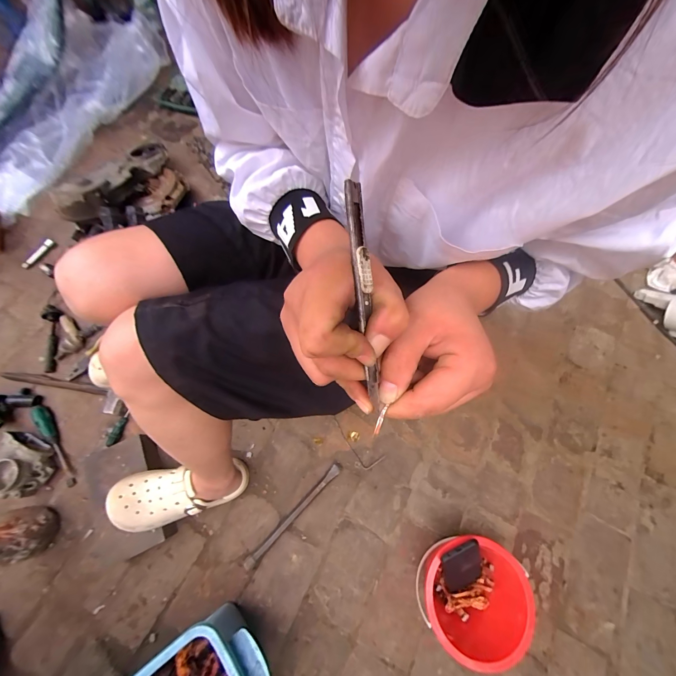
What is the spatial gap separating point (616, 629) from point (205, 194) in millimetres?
1535

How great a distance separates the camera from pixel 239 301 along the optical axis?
1.143 ft

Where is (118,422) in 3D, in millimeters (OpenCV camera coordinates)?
(-515, 199, 687)

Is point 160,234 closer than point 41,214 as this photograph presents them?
Yes

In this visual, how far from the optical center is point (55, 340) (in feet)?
2.44

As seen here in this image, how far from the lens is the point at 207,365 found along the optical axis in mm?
328

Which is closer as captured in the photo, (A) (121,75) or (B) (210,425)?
(B) (210,425)

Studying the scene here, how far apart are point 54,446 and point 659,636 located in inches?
52.97

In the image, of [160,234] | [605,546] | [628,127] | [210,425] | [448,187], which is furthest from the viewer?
[605,546]

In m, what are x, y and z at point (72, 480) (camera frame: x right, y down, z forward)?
(-0.582, 0.312, 0.642)

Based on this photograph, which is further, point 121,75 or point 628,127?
point 121,75

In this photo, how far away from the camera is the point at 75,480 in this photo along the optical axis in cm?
64.3

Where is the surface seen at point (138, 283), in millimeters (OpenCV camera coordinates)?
(-224, -61, 330)

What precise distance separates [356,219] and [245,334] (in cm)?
21.2

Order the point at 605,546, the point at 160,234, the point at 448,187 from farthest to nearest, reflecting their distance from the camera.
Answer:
1. the point at 605,546
2. the point at 160,234
3. the point at 448,187

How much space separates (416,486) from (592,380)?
566 millimetres

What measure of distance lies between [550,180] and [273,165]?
233mm

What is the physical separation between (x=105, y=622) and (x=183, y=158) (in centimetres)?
128.7

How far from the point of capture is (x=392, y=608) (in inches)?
23.34

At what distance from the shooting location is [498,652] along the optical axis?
499mm

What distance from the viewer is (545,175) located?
180mm

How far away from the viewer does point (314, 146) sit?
0.824ft

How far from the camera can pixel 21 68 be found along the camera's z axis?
989 mm
